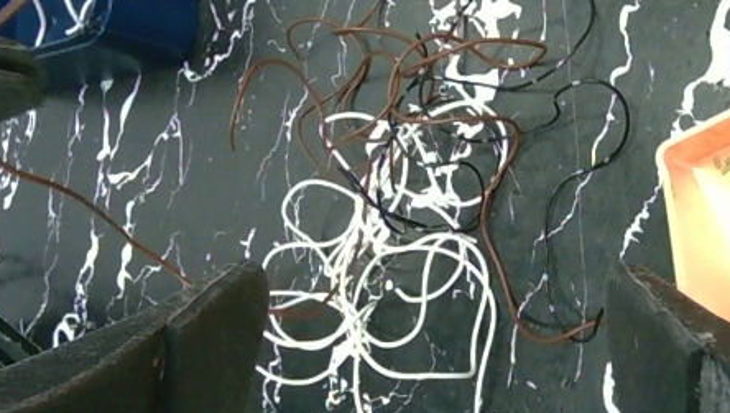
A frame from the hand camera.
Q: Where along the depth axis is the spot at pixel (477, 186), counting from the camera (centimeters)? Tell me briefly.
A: The depth of the spot at pixel (477, 186) is 30.0cm.
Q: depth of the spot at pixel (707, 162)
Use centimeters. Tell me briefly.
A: Measured from the camera, the spot at pixel (707, 162) is 23.4cm away.
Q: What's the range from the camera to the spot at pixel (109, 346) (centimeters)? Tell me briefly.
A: Looking through the camera, the spot at pixel (109, 346) is about 10.2cm away.
